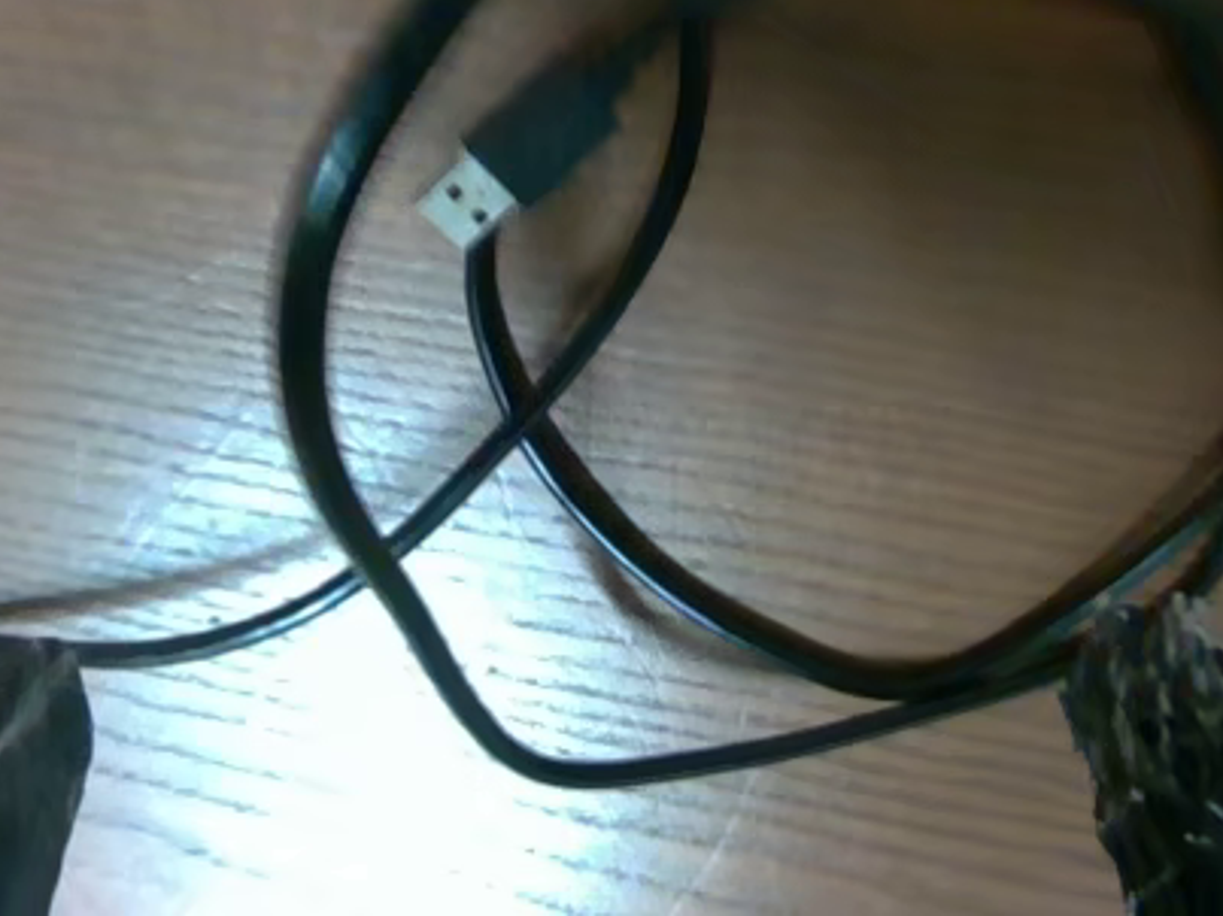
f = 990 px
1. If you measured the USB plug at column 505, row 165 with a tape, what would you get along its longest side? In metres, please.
0.039 metres
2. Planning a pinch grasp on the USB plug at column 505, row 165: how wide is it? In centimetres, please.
1.6 centimetres
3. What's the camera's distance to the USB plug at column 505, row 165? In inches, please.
6.3 inches
